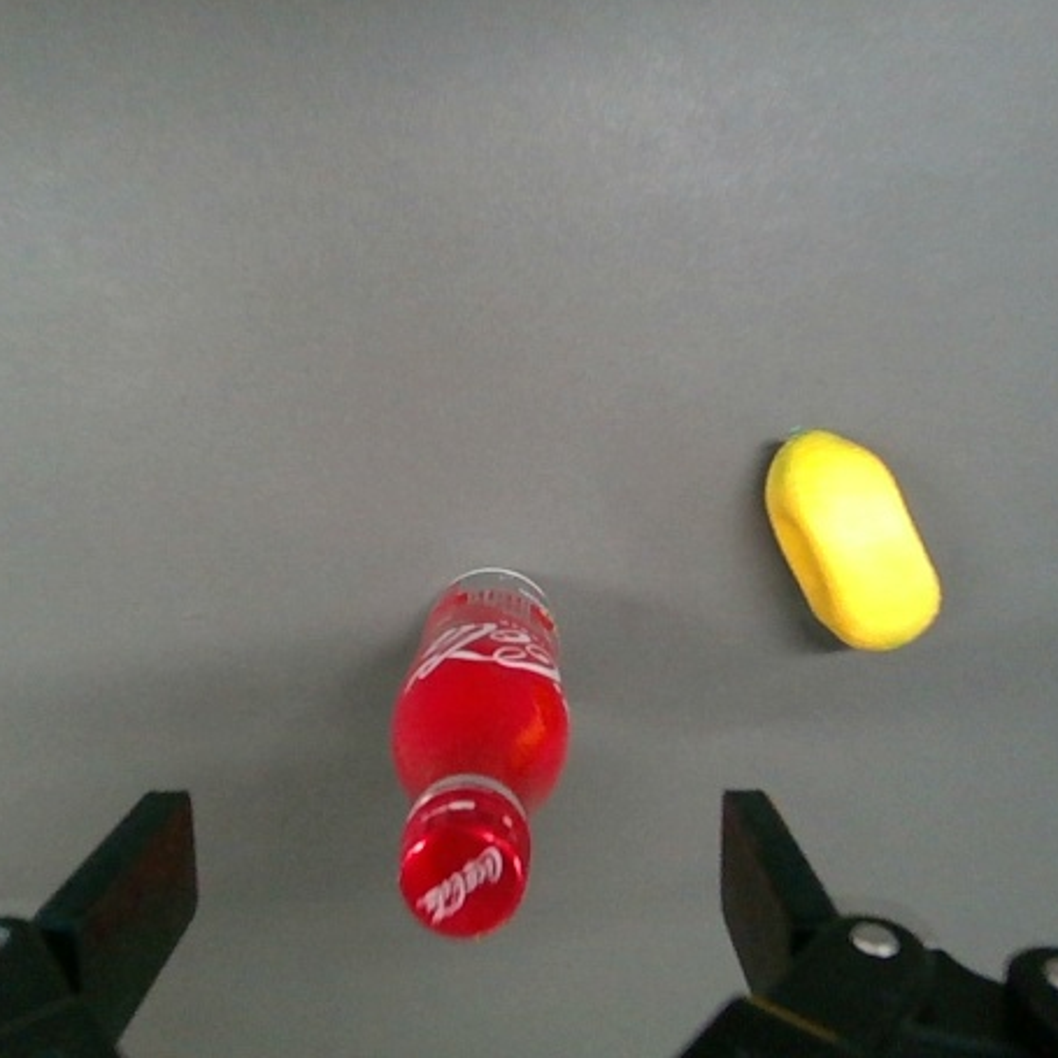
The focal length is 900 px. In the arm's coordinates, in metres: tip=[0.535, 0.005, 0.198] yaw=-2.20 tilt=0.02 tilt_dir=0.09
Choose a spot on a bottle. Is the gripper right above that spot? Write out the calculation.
Bottle: pixel (477, 733)
Going straight down, the gripper lands at: (474, 652)
Offset right in the picture ~ 0.002 m
Offset up in the picture ~ -0.011 m
Picture right, in the arm's axes = (cos(yaw), sin(yaw)) = (cos(-2.20), sin(-2.20)) = (-0.589, -0.808)
Picture up, in the arm's axes = (-sin(yaw), cos(yaw)) = (0.808, -0.589)
Move = offset right * picture right + offset up * picture up = 0.002 * (-0.589, -0.808) + (-0.011) * (0.808, -0.589) = (-0.010, 0.005) m
Goal = tip + move = (0.535, 0.005) + (-0.010, 0.005) = (0.525, 0.010) m
Distance to move = sqrt((-0.010)**2 + 0.005**2) = 0.011 m
Lined up (within 0.02 m)? 0.011 < 0.02, so yes
